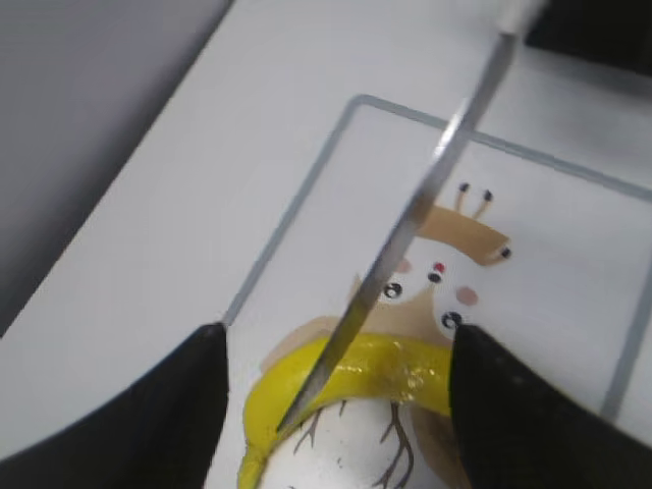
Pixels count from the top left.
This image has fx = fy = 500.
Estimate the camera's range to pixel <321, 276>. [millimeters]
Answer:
Around 326 mm.
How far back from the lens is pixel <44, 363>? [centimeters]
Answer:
Its depth is about 34.9 cm.
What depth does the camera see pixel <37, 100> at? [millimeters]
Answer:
Approximately 346 mm.
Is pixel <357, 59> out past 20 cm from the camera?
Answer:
Yes
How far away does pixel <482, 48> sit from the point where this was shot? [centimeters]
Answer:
Somewhere near 36.3 cm.
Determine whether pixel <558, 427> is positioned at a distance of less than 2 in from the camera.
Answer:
No
